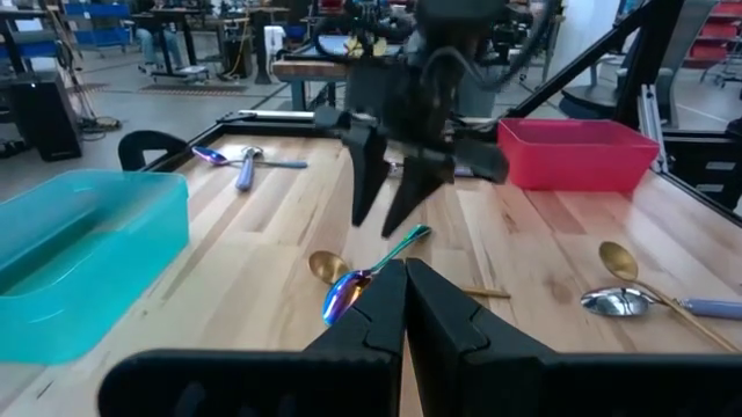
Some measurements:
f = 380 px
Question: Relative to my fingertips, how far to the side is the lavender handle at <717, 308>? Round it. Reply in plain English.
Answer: Close to 0.27 m right.

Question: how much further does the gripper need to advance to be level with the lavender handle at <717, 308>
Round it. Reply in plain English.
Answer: 0.16 m more.

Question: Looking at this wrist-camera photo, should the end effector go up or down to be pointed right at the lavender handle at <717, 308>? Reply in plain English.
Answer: It's down.

